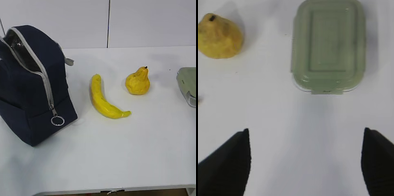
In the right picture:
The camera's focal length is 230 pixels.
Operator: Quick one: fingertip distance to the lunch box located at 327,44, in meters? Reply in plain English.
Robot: About 0.238 m from the lunch box located at 327,44.
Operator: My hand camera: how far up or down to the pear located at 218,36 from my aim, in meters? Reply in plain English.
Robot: Nudge it 0.011 m up.
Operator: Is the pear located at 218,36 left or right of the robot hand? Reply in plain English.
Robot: Going by the photo, left.
